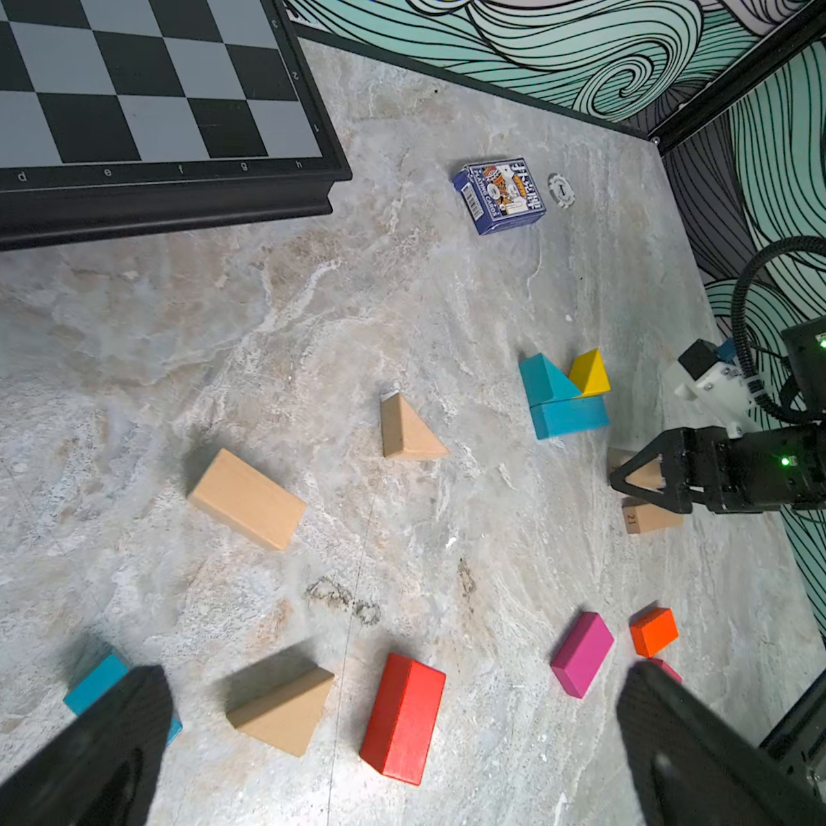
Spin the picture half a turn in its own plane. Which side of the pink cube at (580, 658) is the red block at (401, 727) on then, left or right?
right

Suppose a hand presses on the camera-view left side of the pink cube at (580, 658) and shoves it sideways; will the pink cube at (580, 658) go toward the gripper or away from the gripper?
away from the gripper

